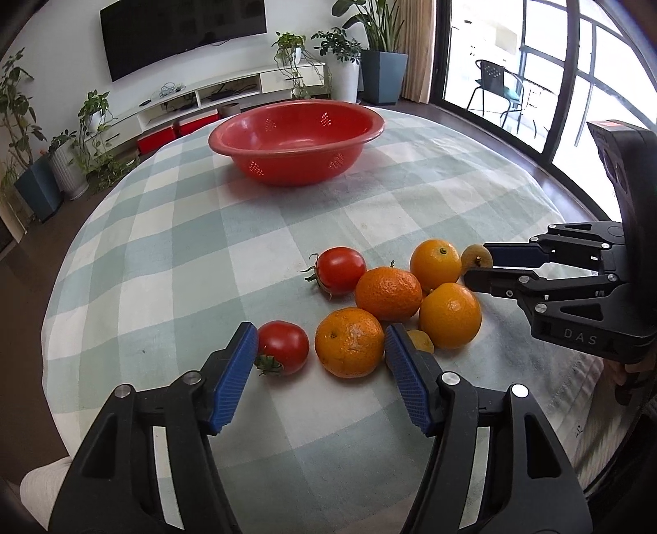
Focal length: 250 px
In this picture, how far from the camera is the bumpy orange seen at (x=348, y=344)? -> 0.117 m.
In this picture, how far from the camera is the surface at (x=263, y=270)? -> 0.185 m.
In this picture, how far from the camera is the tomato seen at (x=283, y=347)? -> 0.121 m.
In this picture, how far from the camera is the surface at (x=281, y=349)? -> 0.119 m.
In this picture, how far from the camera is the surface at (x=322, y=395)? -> 0.126 m.
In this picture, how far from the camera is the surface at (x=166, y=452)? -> 0.096 m.
